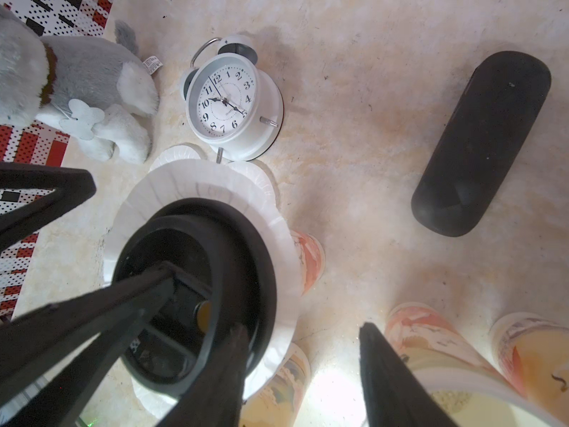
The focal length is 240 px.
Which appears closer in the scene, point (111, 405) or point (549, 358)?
point (549, 358)

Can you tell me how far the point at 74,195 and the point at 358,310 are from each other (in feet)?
0.830

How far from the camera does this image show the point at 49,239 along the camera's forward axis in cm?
48.6

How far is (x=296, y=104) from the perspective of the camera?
12.01 inches

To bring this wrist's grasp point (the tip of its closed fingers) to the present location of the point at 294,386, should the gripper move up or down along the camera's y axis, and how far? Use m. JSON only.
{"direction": "down", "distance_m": 0.102}

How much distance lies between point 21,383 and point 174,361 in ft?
0.184

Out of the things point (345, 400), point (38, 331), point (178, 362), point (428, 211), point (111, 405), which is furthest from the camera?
point (111, 405)

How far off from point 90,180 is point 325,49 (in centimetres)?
28.2

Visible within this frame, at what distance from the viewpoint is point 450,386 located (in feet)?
0.279

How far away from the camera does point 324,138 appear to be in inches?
11.30

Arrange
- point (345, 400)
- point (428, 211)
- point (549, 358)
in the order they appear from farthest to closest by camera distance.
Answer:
point (345, 400), point (428, 211), point (549, 358)

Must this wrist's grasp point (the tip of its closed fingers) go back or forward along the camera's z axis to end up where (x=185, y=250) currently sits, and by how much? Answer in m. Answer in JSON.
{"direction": "forward", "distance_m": 0.019}

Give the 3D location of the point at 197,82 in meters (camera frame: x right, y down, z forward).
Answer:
(-0.107, -0.152, 0.304)

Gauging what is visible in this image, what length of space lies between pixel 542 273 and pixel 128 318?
309 mm

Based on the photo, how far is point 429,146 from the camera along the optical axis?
0.241m

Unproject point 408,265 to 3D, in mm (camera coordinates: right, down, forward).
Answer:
(129, 50, 241)

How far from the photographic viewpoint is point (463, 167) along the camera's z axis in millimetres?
201

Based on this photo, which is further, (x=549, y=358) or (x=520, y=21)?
(x=520, y=21)

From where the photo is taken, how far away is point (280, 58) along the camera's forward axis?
32.0cm

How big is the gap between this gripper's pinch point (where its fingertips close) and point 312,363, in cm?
20.9

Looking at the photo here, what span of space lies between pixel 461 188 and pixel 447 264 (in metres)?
0.073

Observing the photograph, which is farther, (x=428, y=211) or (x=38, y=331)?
(x=428, y=211)

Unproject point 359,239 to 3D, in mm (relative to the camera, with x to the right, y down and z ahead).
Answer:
(84, 27, 262)

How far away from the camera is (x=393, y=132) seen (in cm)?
25.6

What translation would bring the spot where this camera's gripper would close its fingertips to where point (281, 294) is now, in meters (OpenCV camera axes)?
(-0.008, -0.017, 0.010)

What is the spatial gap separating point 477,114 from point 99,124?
1.447 feet

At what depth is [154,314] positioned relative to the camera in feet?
0.361
